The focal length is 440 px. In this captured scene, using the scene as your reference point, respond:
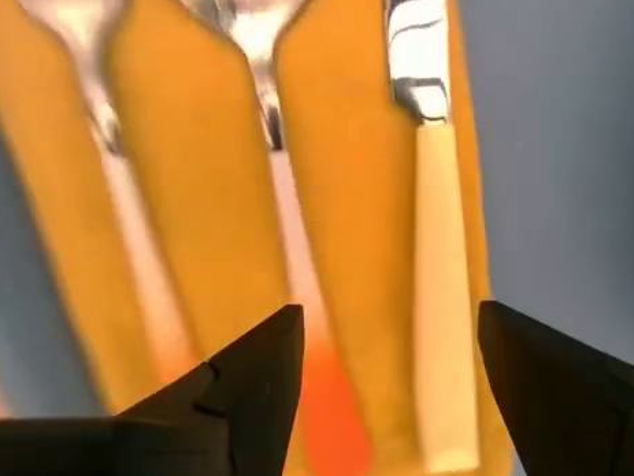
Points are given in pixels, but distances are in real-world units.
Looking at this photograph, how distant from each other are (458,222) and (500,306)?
3.6 cm

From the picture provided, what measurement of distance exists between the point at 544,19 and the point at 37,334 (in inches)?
7.01

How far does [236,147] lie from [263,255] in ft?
0.102

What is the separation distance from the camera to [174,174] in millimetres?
123

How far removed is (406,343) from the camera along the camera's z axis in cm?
13.7

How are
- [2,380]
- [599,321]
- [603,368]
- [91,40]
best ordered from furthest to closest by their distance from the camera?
1. [599,321]
2. [2,380]
3. [91,40]
4. [603,368]

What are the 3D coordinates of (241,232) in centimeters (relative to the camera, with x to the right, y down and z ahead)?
(-2.1, -0.2, 12.7)

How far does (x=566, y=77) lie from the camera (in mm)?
134

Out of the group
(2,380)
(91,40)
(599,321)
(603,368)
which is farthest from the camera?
(599,321)

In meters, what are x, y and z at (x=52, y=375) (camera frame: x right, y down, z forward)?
(-0.078, 0.041, 0.136)

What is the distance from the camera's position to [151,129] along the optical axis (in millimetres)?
120

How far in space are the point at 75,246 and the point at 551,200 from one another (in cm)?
14.5

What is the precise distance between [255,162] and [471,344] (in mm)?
86

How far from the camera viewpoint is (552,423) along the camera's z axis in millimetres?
72

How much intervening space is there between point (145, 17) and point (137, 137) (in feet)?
0.098

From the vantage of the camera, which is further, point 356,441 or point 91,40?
point 356,441

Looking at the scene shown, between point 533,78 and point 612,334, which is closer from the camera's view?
point 533,78

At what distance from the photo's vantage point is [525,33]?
13.0 cm

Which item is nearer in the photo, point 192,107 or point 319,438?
point 192,107

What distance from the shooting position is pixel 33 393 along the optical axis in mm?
137

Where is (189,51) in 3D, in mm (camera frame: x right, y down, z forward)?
(-33, -48, 116)

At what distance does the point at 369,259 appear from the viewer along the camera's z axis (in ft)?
0.430

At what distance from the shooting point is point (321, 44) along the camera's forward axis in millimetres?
117
